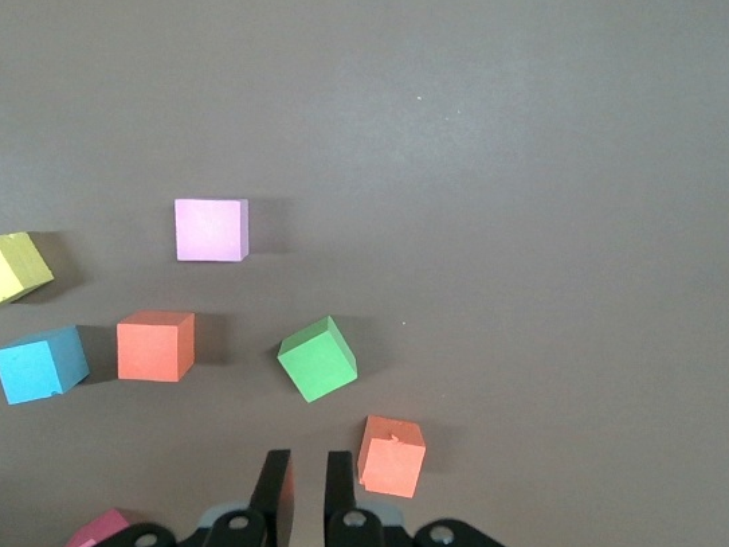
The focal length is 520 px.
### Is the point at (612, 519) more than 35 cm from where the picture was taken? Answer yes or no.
yes

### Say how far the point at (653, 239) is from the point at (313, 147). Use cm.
~38.6 cm

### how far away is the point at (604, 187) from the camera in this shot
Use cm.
~57.1 cm

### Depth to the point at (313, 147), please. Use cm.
~54.8 cm

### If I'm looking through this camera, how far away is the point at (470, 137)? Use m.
~0.555 m

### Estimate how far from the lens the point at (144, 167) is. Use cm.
~54.2 cm

